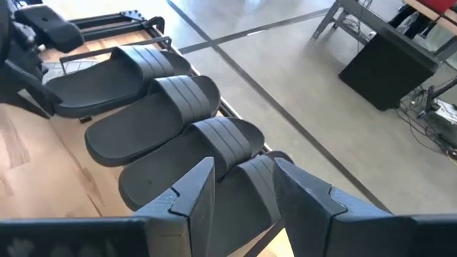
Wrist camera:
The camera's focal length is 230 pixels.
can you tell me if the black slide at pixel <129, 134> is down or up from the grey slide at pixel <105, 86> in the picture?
down

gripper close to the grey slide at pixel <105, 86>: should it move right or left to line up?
left

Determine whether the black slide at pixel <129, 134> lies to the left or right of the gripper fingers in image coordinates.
left

